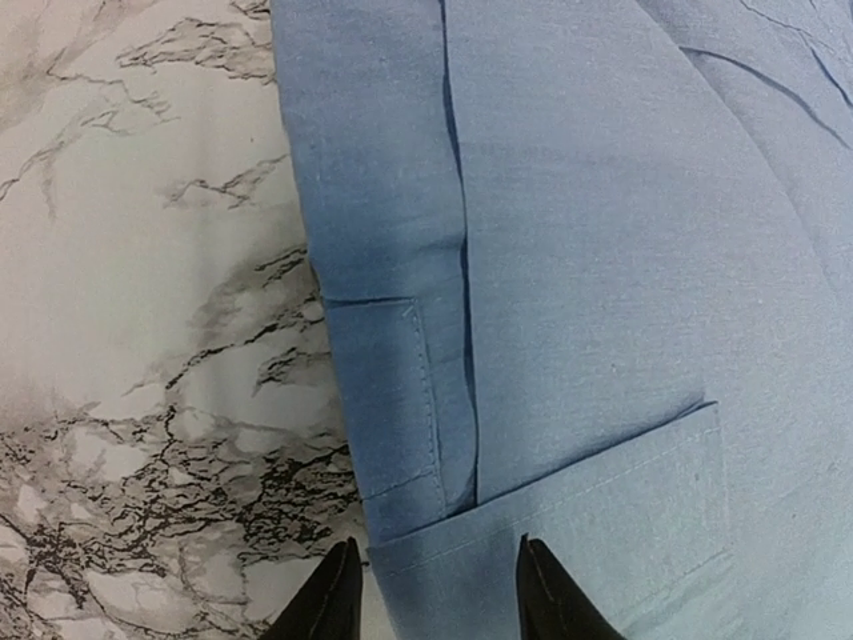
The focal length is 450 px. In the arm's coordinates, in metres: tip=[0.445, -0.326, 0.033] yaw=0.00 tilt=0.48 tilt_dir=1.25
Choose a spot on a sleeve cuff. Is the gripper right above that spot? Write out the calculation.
Sleeve cuff: at (573, 515)
Spot straight below the gripper: (430, 537)
Error right in the image ≈ 0.039 m
Error up in the image ≈ 0.002 m
Image right, in the arm's axes = (cos(yaw), sin(yaw)) = (cos(0.00), sin(0.00)) = (1.000, 0.000)
Image up, in the arm's axes = (-sin(yaw), cos(yaw)) = (0.000, 1.000)
Move = error right × image right + error up × image up = 0.039 × (1.000, 0.000) + 0.002 × (0.000, 1.000) = (0.039, 0.002) m
Target = tip + move = (0.445, -0.326) + (0.039, 0.002) = (0.484, -0.324) m
Distance to move = √(0.039² + 0.002²) = 0.039 m
Lined up (within 0.02 m)? 0.039 ≥ 0.02, so no
